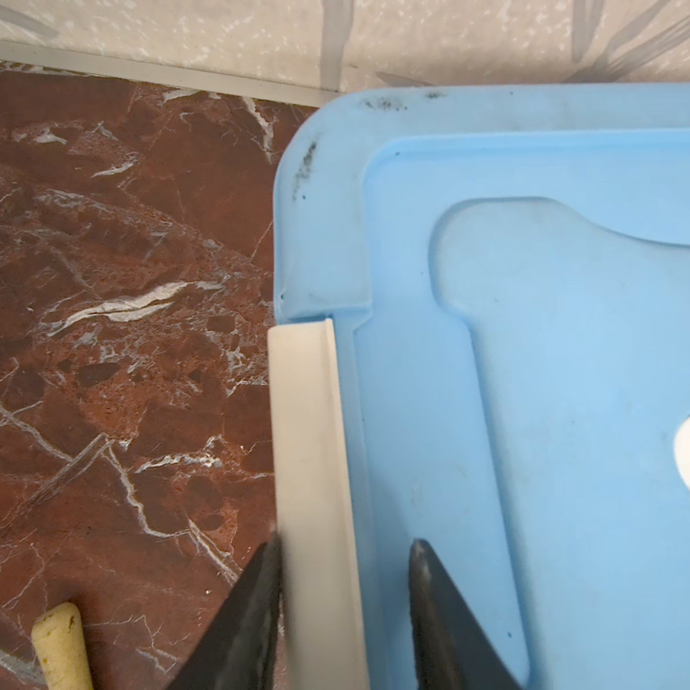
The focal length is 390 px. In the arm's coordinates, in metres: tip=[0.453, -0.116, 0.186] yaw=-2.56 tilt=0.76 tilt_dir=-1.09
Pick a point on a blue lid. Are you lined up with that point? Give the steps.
Blue lid: pixel (582, 264)
Where the gripper would land if lowered vertically: (340, 567)
Offset right in the image ~ 0.080 m
Offset up in the image ~ 0.080 m
Image right, in the arm's axes = (cos(yaw), sin(yaw)) = (cos(-2.56), sin(-2.56)) = (-0.836, -0.549)
Image up, in the arm's axes = (-sin(yaw), cos(yaw)) = (0.549, -0.836)
Move = offset right * image right + offset up * image up = 0.080 * (-0.836, -0.549) + 0.080 * (0.549, -0.836) = (-0.023, -0.111) m
Goal = tip + move = (0.453, -0.116) + (-0.023, -0.111) = (0.430, -0.227) m
Length of the move = sqrt((-0.023)**2 + (-0.111)**2) = 0.113 m
Lined up (within 0.02 m)? 0.113 >= 0.02, so no
